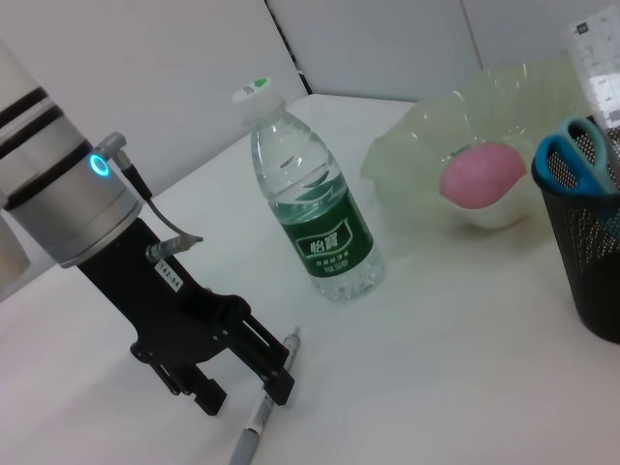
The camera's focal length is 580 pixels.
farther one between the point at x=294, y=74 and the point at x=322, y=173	the point at x=294, y=74
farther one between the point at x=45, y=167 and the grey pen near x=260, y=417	the grey pen near x=260, y=417
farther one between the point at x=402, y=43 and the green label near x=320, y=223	the point at x=402, y=43
